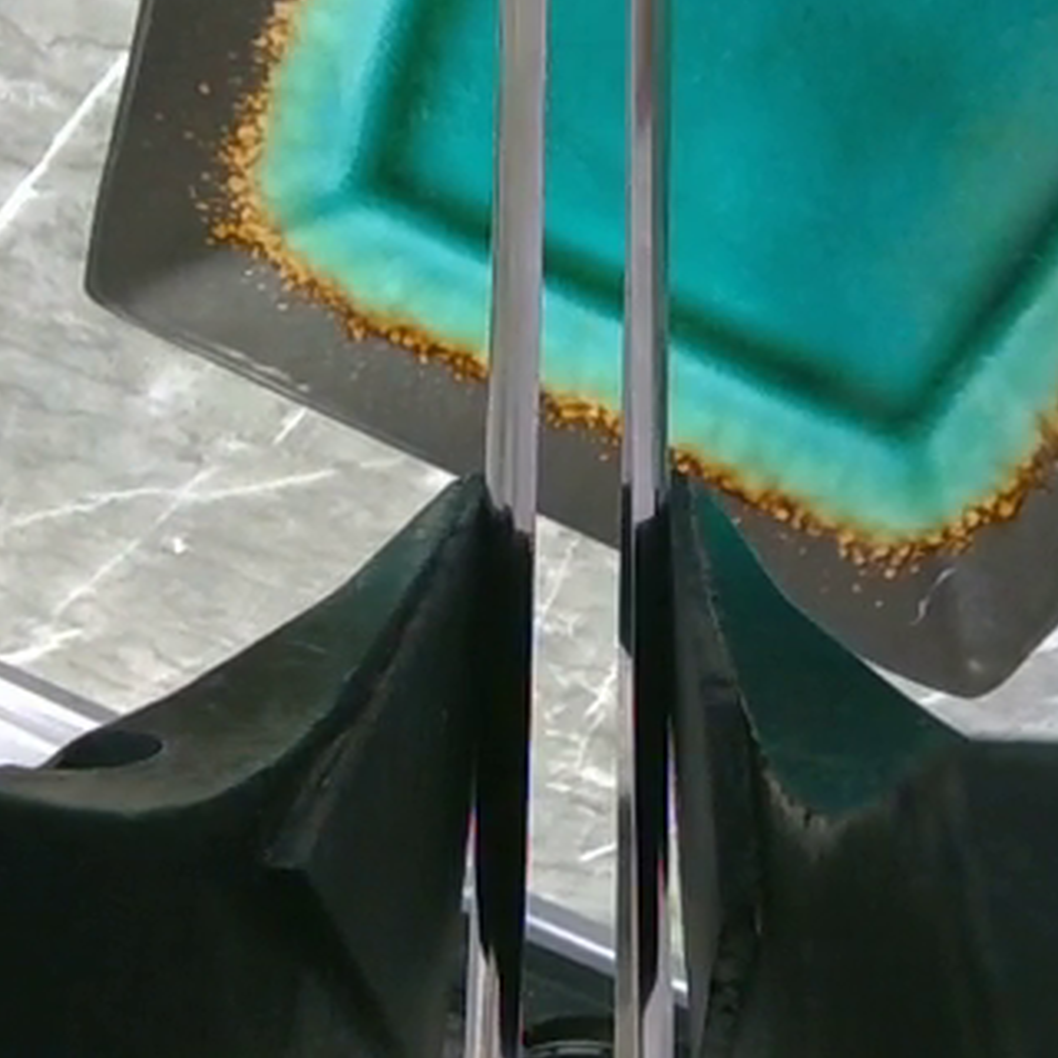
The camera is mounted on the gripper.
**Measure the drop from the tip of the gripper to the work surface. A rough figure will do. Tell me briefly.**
The tool tip's height over the work surface is 12 cm.

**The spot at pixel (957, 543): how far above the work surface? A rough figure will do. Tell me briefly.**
The spot at pixel (957, 543) is 2 cm above the work surface.

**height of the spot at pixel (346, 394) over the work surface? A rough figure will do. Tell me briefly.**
Measured up from the work surface, the spot at pixel (346, 394) is at 2 cm.

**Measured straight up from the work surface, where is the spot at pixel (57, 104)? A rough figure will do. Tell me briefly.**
Relative to the work surface, the height of the spot at pixel (57, 104) is 0 cm.

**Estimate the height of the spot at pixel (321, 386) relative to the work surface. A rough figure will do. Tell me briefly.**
The spot at pixel (321, 386) is 2 cm above the work surface.

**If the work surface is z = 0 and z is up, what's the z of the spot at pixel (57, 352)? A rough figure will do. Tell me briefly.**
Relative to the work surface, the height of the spot at pixel (57, 352) is 0 cm.

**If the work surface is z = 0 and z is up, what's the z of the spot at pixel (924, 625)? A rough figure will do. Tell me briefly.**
The spot at pixel (924, 625) is 2 cm above the work surface.

